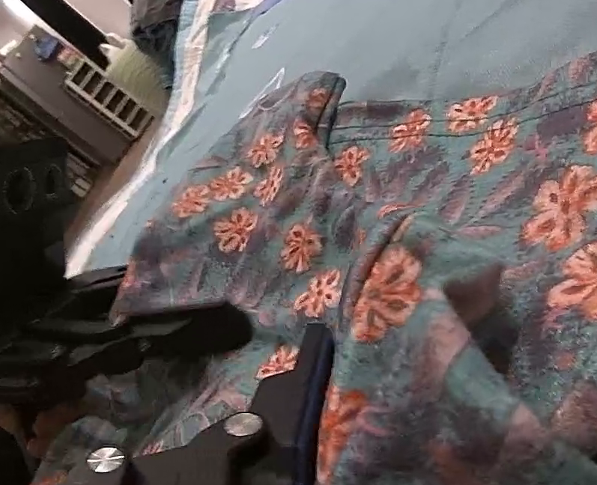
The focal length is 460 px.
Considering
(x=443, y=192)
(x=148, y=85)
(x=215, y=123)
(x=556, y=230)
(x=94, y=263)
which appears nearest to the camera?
(x=556, y=230)

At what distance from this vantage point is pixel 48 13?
3255 millimetres

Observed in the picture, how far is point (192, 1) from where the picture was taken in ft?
3.83

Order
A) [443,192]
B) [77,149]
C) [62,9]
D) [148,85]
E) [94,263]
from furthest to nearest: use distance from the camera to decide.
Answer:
1. [77,149]
2. [62,9]
3. [148,85]
4. [94,263]
5. [443,192]

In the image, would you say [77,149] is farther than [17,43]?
Yes

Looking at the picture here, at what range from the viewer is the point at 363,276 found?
92mm

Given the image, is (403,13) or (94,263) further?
(94,263)

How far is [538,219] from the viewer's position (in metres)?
0.09

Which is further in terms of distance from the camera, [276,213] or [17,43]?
[17,43]

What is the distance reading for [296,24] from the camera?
0.38 m

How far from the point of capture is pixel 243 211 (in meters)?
0.18

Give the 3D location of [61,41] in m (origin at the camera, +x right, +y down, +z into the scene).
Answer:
(-2.353, -1.834, 3.707)

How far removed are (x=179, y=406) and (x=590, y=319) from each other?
0.15m

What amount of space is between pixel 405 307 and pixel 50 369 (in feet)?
0.41

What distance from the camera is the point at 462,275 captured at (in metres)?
0.08

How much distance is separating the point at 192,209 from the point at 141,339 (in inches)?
2.51

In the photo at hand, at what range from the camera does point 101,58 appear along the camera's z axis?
12.576 ft

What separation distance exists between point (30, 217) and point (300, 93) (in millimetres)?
139

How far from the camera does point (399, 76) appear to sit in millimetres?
189

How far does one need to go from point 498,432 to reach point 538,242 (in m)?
0.04

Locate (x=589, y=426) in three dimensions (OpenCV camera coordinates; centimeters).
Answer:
(4.6, 3.1, 6.0)

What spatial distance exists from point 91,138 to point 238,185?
4508mm

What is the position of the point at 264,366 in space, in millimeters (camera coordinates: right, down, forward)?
(-12, 39, 144)
